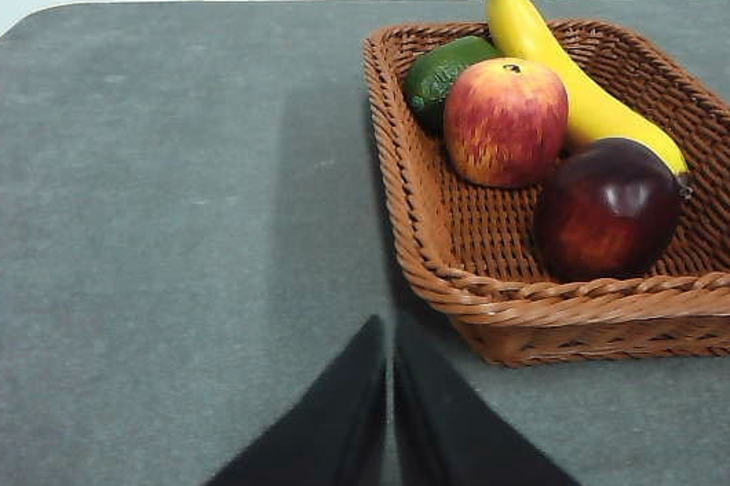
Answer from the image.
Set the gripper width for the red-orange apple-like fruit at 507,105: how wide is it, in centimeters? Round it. roughly 7 cm
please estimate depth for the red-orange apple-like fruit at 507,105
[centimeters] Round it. roughly 33 cm
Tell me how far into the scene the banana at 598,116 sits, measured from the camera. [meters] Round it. roughly 0.36 m
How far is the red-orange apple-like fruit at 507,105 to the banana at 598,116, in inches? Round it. roughly 3 in
